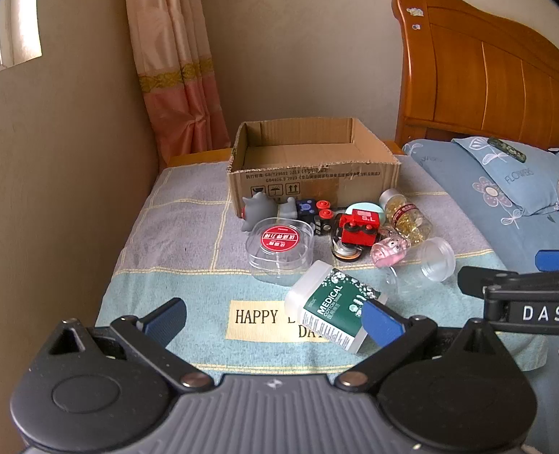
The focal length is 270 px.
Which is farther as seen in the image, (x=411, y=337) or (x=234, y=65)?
(x=234, y=65)

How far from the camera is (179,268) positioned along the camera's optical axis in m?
0.328

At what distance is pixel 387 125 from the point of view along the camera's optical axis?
105.6 centimetres

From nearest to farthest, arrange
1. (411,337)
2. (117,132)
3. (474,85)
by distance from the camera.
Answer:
(411,337), (117,132), (474,85)

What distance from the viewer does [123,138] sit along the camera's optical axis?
0.643 metres

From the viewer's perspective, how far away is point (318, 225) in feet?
1.159

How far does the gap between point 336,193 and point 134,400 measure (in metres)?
0.372

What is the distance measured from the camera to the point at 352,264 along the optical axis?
0.324 meters

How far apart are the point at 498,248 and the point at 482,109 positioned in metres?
0.681

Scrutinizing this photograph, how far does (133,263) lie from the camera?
0.334m

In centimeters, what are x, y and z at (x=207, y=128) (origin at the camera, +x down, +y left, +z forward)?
(-32.9, 23.6, 82.8)

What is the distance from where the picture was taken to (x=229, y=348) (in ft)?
0.803

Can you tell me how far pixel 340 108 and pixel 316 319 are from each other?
1010mm

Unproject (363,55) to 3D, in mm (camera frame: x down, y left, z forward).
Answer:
(-682, -333, 873)

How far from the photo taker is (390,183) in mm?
378

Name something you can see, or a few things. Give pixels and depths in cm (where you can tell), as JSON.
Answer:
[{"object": "red label", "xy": [281, 247], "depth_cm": 29.7}, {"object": "red toy train", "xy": [360, 225], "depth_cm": 31.9}, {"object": "green medical cotton swab box", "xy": [332, 304], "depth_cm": 23.1}, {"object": "clear empty jar", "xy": [428, 265]}, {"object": "pink case", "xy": [389, 250], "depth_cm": 30.0}, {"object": "open cardboard box", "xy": [313, 174], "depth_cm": 36.4}]

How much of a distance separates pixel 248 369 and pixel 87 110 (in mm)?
650

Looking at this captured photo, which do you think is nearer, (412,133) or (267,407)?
(267,407)
